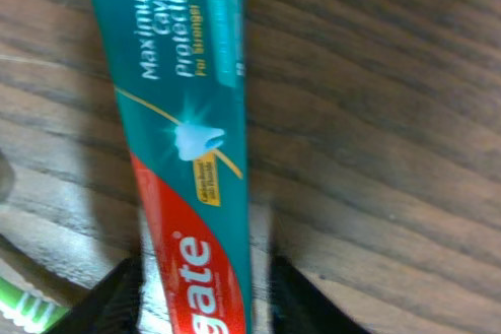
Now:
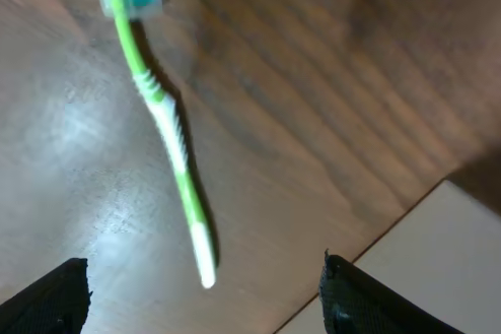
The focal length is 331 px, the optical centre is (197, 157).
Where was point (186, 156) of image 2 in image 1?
out of view
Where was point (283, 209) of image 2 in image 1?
out of view
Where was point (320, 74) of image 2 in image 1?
[289, 215]
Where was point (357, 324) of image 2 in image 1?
on the gripper
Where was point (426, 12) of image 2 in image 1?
[431, 75]
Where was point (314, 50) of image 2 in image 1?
[264, 186]
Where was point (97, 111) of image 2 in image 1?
out of view
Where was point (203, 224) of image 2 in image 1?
out of view
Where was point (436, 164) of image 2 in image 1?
out of view
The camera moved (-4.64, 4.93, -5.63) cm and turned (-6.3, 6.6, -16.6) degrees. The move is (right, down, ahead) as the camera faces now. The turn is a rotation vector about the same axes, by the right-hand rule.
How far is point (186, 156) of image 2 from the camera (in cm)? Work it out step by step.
Match in image 1: out of view, so can't triangulate
Depth ≈ 16.7 cm
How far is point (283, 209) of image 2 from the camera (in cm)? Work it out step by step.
Match in image 1: out of view, so can't triangulate
Depth ≈ 18.4 cm
